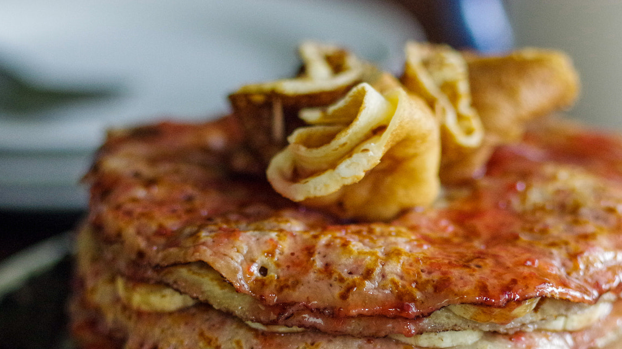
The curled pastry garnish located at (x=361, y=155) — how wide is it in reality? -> 51mm.
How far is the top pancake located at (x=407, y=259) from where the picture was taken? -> 337mm.
